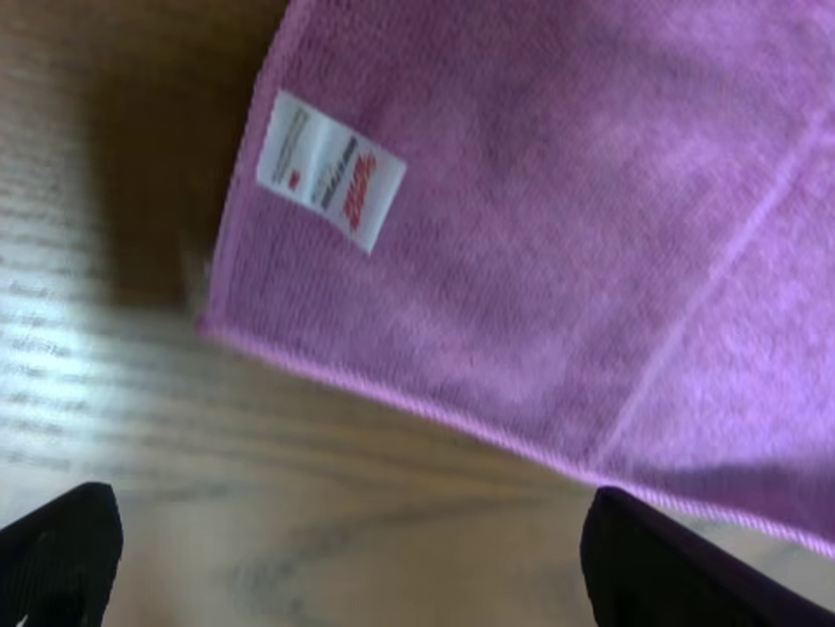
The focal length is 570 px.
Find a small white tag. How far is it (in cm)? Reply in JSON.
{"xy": [326, 168], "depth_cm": 13.2}
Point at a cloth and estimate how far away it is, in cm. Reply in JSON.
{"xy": [618, 296], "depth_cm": 16.9}
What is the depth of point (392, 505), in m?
0.174
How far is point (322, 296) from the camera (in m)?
0.144
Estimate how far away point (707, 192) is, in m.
0.163
